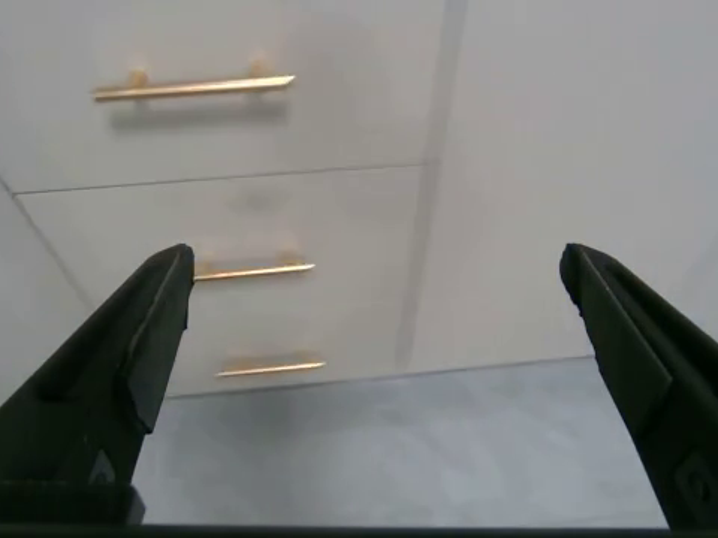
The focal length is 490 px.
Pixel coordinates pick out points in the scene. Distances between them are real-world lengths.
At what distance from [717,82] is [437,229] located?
1.082 feet

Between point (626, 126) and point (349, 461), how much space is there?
0.67 m

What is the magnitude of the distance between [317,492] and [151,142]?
0.63m

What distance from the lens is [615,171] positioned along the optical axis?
1.956ft

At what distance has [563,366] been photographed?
979mm

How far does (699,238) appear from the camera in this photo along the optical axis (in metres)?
0.74

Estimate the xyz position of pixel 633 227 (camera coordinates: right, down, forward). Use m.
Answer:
(0.385, -0.058, 0.692)

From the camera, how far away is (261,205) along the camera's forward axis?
0.54m

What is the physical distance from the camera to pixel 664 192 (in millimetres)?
643

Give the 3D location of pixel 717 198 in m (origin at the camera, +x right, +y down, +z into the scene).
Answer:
(0.488, -0.097, 0.674)

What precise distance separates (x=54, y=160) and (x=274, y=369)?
1.512 ft

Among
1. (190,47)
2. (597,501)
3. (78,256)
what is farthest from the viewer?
(597,501)

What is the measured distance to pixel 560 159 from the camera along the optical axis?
1.852 ft

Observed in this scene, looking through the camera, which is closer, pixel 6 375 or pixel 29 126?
pixel 29 126

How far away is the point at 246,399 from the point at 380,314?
358 mm

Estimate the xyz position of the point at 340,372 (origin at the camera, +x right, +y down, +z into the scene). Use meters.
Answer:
(-0.034, 0.186, 0.876)

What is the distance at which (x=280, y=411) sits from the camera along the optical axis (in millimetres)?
916

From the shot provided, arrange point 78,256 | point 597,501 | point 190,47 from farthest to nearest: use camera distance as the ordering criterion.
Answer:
point 597,501, point 78,256, point 190,47

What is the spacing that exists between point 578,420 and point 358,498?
42.8 cm

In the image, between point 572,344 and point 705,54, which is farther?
point 572,344

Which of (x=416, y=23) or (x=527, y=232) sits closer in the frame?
(x=416, y=23)

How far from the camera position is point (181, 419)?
35.73 inches

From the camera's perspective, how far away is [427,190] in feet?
1.87
